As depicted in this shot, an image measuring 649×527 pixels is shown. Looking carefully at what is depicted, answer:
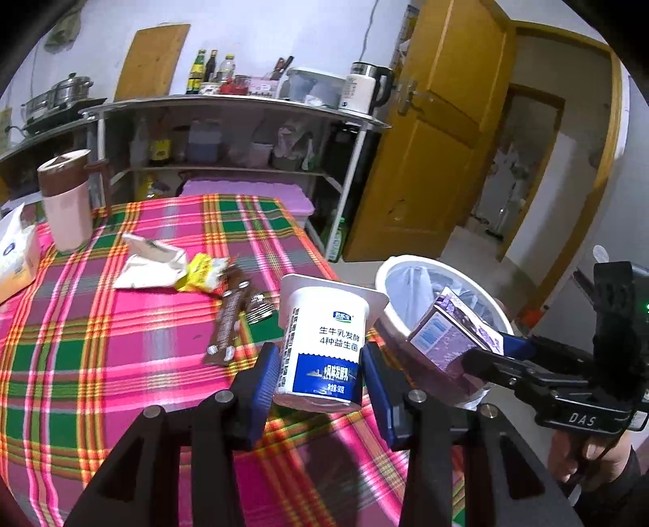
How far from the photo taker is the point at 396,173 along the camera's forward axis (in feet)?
3.45

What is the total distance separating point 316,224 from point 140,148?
40.59 inches

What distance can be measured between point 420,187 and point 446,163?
22.1 cm

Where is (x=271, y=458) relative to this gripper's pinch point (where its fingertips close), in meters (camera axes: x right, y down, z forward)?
(-0.035, 0.086, 0.009)

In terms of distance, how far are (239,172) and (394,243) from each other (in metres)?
0.91

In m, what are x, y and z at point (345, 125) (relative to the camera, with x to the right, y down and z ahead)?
(0.128, -0.864, 1.156)

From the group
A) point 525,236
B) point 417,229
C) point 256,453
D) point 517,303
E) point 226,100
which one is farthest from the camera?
point 525,236

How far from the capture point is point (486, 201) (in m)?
2.58

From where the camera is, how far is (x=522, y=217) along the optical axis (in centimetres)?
179.2

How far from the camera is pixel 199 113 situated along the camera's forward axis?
841 mm

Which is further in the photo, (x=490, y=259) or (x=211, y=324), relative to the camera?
(x=490, y=259)

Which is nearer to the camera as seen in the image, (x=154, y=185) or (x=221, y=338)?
(x=221, y=338)

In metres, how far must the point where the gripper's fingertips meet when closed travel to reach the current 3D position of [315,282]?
0.04

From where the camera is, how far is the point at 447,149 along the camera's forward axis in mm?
1053

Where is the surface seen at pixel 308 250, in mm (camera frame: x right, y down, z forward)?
(-20, -47, 352)

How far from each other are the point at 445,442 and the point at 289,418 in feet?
0.46

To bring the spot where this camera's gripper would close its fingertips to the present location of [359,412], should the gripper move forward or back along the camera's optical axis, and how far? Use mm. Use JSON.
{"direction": "forward", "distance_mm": 52}

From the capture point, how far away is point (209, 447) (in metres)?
0.05

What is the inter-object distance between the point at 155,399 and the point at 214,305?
0.11 m

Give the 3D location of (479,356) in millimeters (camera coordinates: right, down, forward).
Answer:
(101, 47, 132)

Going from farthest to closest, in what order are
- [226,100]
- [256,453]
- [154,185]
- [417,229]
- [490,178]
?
[490,178] > [417,229] > [154,185] > [226,100] > [256,453]

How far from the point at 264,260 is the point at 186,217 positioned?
170mm

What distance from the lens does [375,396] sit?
0.09m

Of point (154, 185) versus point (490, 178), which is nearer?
point (154, 185)

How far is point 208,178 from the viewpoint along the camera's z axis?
101.2cm

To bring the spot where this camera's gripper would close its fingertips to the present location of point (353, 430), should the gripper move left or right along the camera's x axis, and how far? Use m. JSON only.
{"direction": "right", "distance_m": 0.024}

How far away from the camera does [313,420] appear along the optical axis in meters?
0.17
